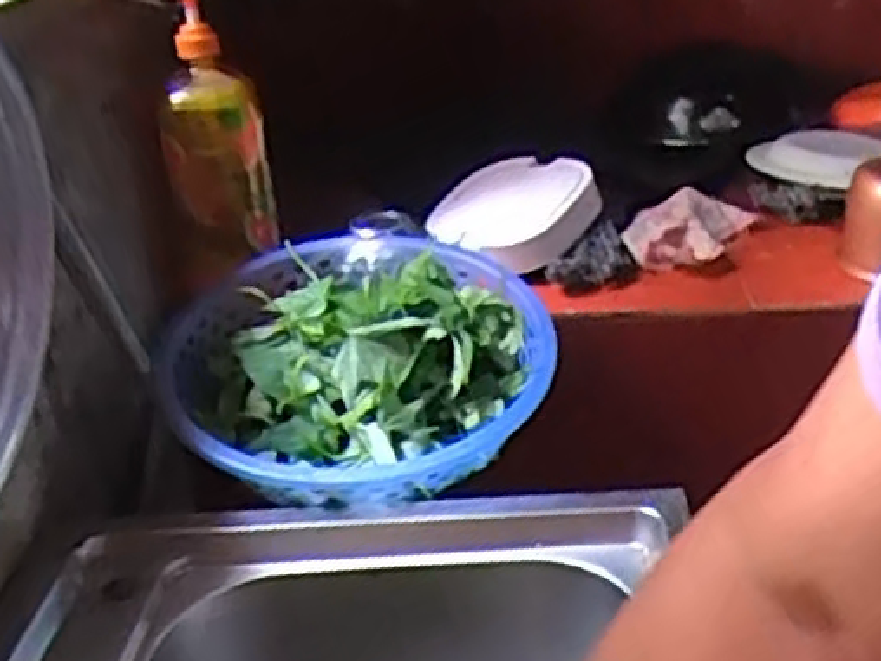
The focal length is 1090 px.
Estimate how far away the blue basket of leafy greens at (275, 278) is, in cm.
89.9
